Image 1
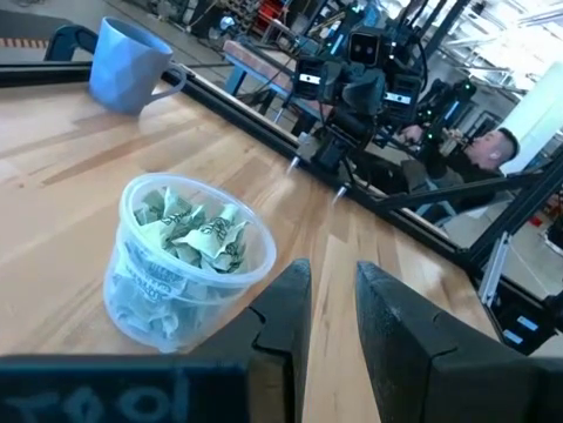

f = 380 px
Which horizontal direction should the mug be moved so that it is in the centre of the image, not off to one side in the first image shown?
Right.
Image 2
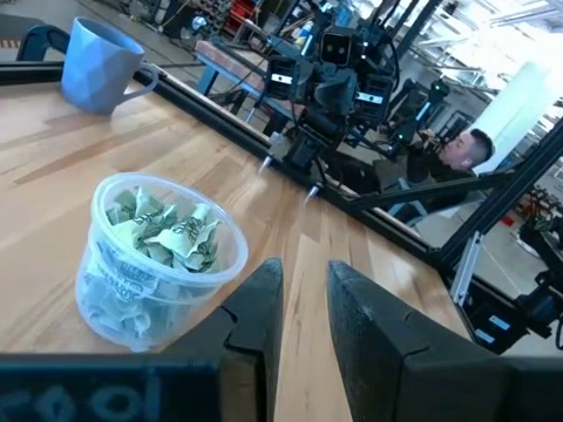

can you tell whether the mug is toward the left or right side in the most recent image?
Left.
